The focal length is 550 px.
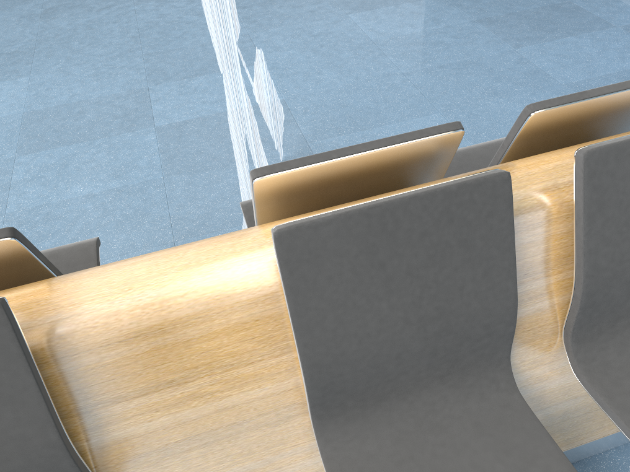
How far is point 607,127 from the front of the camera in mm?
1436

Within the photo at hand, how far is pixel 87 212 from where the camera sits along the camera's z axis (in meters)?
2.52

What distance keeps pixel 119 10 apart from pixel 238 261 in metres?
3.99

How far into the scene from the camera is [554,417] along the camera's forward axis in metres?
1.46

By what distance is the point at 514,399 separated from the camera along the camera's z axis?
1286 millimetres

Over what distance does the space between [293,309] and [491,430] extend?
550mm

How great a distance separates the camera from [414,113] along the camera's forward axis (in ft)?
9.66

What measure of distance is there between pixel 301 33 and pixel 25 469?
131 inches

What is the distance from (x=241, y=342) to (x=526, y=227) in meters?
0.67

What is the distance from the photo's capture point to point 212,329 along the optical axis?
43.9 inches

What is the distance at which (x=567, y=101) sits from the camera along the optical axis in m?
1.27

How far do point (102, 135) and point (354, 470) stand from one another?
2449 millimetres

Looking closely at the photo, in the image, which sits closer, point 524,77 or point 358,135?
point 358,135

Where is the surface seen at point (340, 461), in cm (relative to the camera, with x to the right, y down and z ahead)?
(6, 50, 121)

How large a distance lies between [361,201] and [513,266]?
354mm

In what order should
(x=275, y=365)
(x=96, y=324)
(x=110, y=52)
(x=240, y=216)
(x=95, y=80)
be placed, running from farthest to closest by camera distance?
(x=110, y=52), (x=95, y=80), (x=240, y=216), (x=275, y=365), (x=96, y=324)

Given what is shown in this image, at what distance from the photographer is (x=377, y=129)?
9.35 ft

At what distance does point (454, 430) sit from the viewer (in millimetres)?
1240

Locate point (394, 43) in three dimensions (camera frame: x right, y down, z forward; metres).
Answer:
(0.52, -1.25, 3.58)

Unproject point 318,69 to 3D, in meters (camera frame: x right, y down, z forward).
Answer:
(0.02, -1.03, 3.39)

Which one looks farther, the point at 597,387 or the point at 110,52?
the point at 110,52

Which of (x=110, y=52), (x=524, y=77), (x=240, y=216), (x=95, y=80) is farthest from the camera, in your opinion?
(x=110, y=52)
